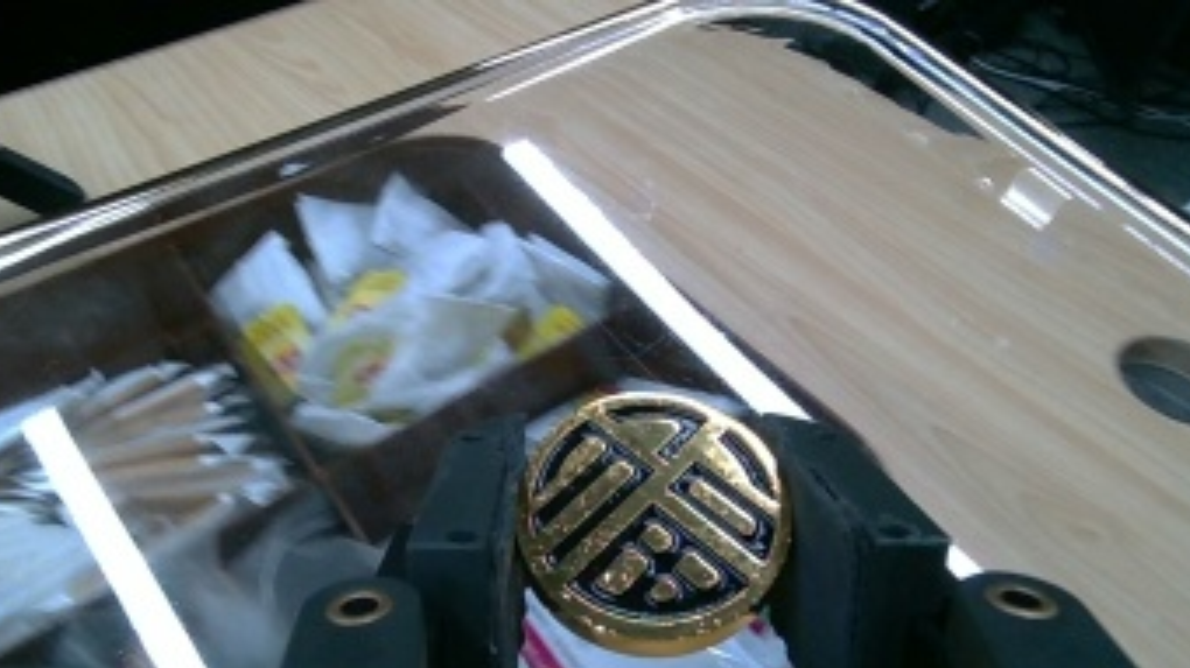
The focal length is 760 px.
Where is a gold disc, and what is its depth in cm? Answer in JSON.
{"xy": [652, 529], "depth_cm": 8.8}
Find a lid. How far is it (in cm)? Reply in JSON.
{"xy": [645, 211], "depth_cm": 37.9}
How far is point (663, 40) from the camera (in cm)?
48.8
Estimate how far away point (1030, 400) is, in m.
0.30
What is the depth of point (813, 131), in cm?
42.4
